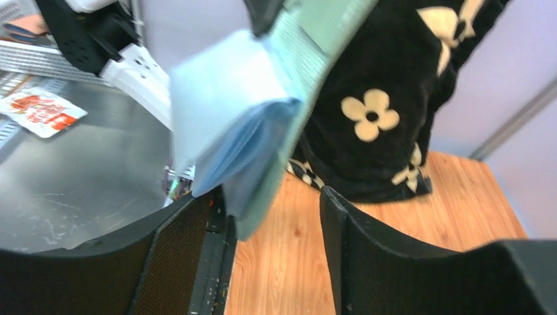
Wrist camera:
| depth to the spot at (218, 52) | 14.8 cm |
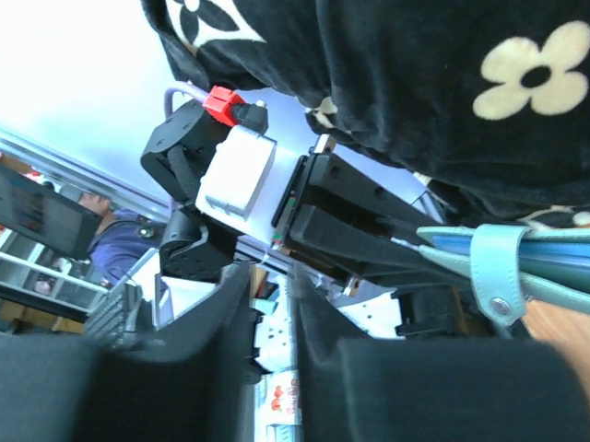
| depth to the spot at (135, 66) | 52.8 cm |
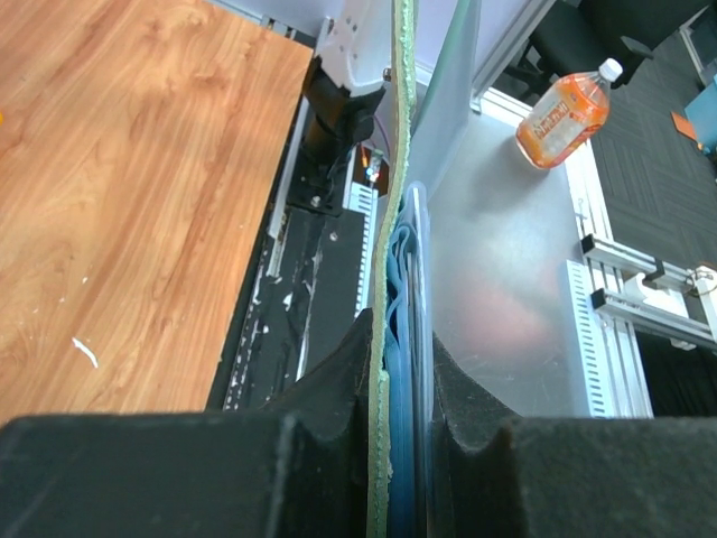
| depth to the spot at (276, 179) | 62.0 cm |
